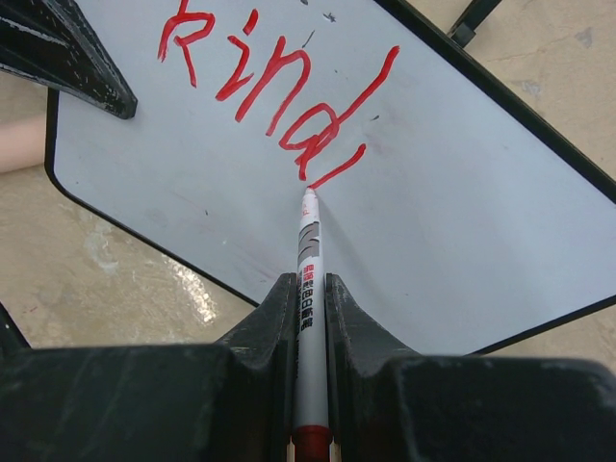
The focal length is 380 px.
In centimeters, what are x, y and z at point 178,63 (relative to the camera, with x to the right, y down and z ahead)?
(-6.0, -7.5, 16.3)

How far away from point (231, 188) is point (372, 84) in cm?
9.5

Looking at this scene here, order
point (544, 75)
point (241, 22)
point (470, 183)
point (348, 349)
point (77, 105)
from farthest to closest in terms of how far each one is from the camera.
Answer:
1. point (544, 75)
2. point (77, 105)
3. point (470, 183)
4. point (241, 22)
5. point (348, 349)

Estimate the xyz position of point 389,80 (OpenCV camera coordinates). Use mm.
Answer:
(28, -60, 145)

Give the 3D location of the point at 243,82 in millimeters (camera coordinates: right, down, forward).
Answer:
(-31, -66, 161)

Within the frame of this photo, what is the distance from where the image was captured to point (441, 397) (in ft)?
0.103

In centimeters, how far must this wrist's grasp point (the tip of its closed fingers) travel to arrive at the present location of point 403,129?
7.4

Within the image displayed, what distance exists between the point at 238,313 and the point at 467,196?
19.5cm

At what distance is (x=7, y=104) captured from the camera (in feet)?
0.906

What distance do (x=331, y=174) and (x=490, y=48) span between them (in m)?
0.233

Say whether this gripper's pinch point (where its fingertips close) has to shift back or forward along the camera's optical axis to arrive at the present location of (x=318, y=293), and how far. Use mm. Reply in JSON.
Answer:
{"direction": "back", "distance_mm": 22}

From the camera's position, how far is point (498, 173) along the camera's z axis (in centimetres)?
16.0

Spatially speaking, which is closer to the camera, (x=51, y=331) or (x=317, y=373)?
(x=317, y=373)

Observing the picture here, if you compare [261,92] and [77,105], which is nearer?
[261,92]

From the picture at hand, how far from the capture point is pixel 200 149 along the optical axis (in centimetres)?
19.3

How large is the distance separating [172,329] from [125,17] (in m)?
0.213

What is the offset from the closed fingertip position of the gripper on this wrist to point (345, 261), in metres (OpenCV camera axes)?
(0.019, -0.004, 0.073)

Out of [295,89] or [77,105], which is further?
[77,105]

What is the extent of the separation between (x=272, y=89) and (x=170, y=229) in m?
0.127

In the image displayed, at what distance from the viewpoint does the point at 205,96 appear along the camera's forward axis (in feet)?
0.561

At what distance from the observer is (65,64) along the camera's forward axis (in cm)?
16.6

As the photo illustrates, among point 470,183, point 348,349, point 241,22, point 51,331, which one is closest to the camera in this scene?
point 348,349

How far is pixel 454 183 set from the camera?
0.168 m

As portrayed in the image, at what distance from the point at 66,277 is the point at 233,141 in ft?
0.632

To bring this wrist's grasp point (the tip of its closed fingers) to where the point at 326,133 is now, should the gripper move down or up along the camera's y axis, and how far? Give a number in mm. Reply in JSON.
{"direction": "up", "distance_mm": 64}

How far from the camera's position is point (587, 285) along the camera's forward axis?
0.186 metres

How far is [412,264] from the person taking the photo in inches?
8.24
